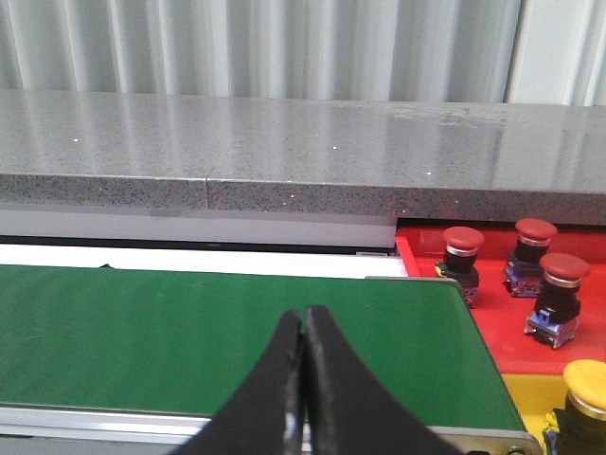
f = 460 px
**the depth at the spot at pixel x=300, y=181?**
0.521 m

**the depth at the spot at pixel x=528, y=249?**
0.453 m

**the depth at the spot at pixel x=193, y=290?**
0.355 m

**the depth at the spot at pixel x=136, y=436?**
0.249 m

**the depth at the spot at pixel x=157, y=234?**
0.568 m

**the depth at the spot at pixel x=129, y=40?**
1.024 m

